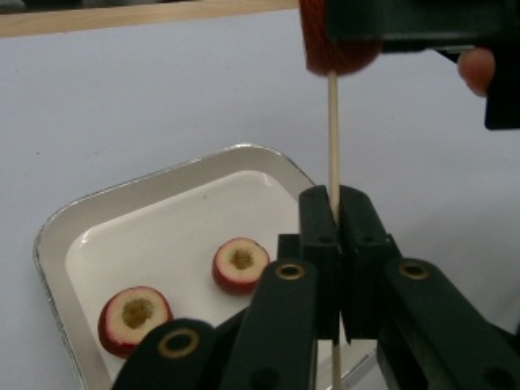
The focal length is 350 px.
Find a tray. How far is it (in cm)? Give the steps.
Location: (137, 236)
Endpoints: (55, 315), (301, 172)
Size in the image = sqrt((301 - 55)^2 + (315 - 172)^2) = 285 px
Real size ≈ 15.1 cm
Distance = focal length * real size / size in the image = 350 * 15.1 / 285 = 18.5 cm
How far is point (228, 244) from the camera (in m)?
0.18
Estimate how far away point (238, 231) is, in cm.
21.3
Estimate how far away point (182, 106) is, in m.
0.29
